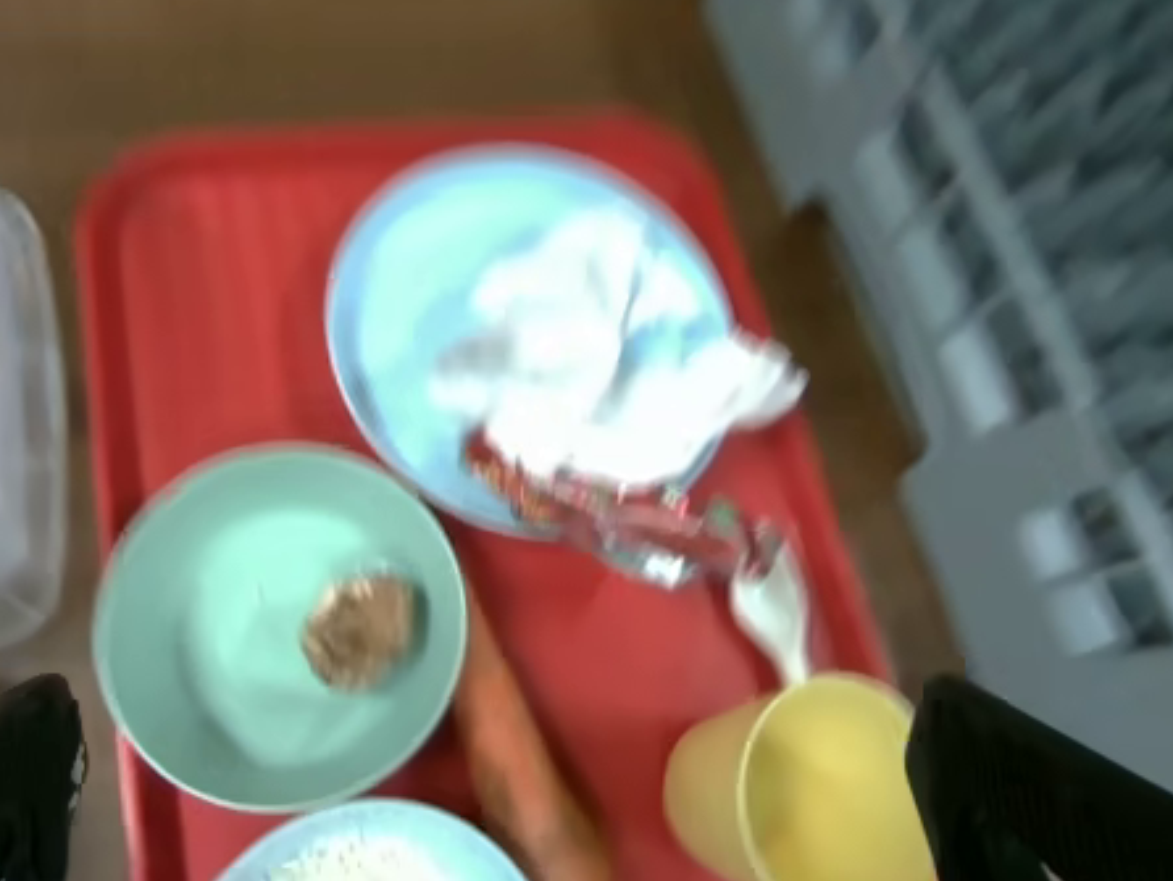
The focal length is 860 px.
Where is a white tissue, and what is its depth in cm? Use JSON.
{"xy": [598, 411], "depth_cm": 35.3}
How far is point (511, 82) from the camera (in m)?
0.45
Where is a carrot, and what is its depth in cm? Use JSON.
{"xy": [540, 824], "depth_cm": 28.7}
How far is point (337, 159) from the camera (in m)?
0.40
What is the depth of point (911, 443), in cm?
42.4
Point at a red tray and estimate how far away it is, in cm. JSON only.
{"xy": [219, 214], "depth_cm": 38.3}
